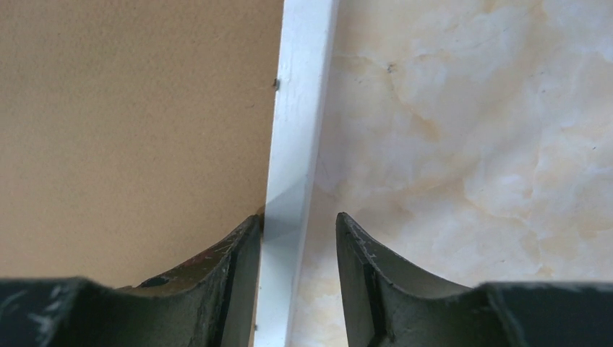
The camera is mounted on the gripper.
- how far away is the board at pixel (x=131, y=108) from the spot at (x=120, y=182)
- 40 mm
- what is distance of the spot at (x=142, y=96) to the camera
- 138 mm
- Is the board at pixel (x=131, y=108) at a shallower depth than the spot at (x=202, y=283)?
- nope
